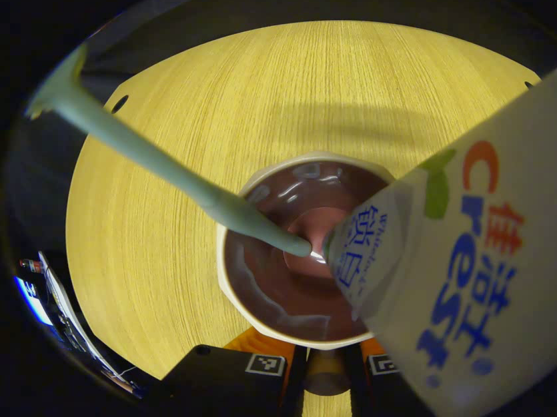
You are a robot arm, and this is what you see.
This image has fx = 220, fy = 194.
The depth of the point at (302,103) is 0.270m.
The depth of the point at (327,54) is 0.274m.
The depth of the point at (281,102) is 0.278m.
